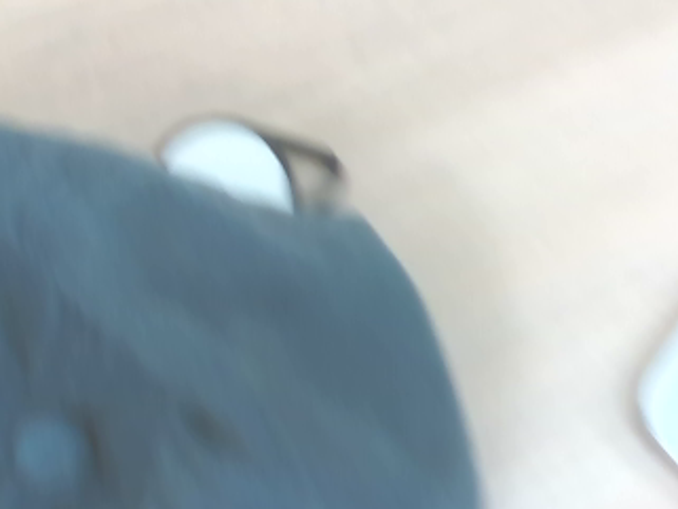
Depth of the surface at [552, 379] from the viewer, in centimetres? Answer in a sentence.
The estimated depth of the surface at [552, 379] from the camera is 28.8 centimetres.
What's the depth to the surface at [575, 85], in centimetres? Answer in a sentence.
In this image, the depth of the surface at [575, 85] is roughly 30.4 centimetres.
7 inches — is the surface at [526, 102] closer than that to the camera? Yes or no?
no
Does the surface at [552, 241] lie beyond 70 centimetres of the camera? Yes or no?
no
